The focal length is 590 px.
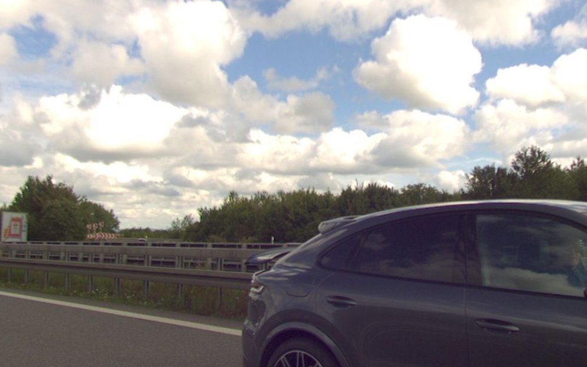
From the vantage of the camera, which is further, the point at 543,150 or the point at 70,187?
the point at 70,187

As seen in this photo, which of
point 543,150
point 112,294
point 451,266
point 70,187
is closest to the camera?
point 451,266

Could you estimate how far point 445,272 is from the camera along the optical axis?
4574 mm

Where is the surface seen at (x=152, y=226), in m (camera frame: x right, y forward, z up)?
(-1.32, 5.64, -0.40)

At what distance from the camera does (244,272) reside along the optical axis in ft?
13.6

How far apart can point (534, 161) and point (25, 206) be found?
64.2 meters

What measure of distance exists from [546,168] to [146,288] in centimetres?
4529

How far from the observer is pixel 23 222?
250ft

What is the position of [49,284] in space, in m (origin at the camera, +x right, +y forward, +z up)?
(-7.14, 17.63, -2.91)

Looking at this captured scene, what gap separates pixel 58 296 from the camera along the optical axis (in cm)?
1485

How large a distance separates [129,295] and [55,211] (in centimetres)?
6230

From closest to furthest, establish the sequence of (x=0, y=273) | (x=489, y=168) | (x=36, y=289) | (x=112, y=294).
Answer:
(x=112, y=294), (x=36, y=289), (x=0, y=273), (x=489, y=168)

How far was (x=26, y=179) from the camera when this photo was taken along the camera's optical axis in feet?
269

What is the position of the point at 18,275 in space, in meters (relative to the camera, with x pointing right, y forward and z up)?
(-8.81, 19.34, -2.88)

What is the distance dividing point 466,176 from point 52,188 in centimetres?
5307

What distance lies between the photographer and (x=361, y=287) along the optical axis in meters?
5.45

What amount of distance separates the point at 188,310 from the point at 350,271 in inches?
268

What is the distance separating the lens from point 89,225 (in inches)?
3153

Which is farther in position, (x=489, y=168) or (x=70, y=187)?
(x=70, y=187)

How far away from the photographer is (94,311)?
11.6m

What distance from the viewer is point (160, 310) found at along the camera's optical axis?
11882mm

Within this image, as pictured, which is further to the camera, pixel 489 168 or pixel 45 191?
pixel 45 191

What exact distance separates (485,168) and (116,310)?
49.0 metres
